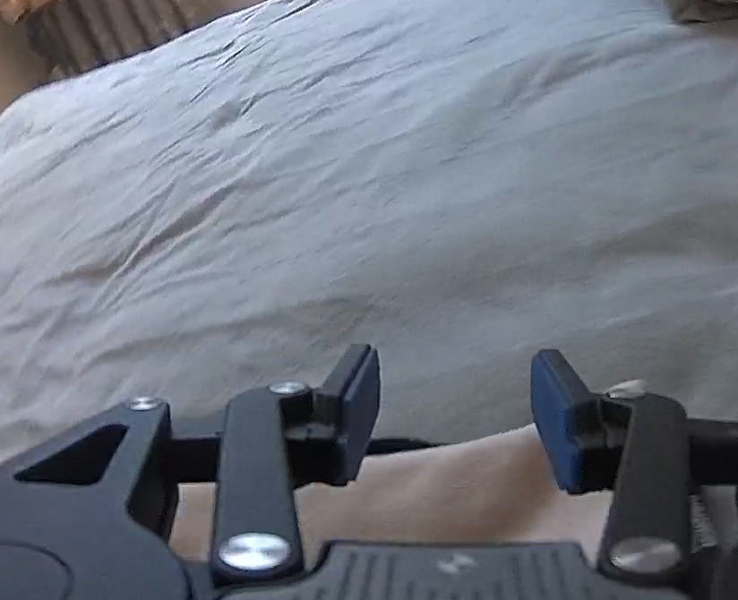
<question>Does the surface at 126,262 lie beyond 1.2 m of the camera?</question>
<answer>No.</answer>
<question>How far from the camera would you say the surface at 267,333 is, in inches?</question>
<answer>About 13.7 in.</answer>
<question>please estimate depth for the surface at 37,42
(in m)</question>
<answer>About 2.248 m.</answer>
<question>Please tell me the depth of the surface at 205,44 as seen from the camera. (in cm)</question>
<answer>About 117.6 cm.</answer>
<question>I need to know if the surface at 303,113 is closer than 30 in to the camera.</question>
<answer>Yes.</answer>
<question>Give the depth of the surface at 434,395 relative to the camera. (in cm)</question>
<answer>About 26.6 cm.</answer>
